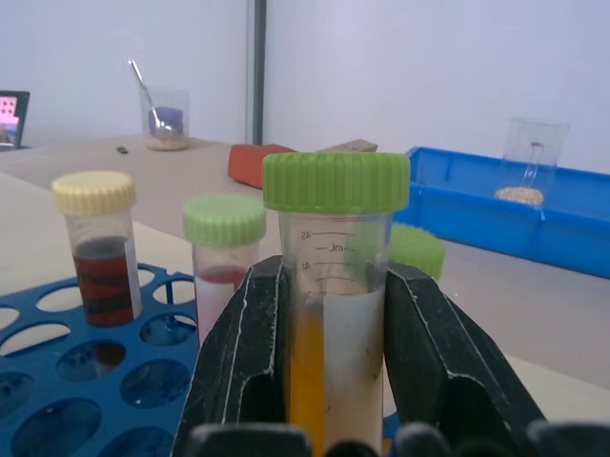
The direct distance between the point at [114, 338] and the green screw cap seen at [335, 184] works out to 16 cm.
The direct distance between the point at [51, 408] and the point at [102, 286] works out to 6 cm.
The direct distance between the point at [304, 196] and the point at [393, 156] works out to 2 cm.
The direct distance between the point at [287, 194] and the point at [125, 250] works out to 14 cm.
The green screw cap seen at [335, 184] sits 7 cm from the camera.
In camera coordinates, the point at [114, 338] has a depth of 18 cm.
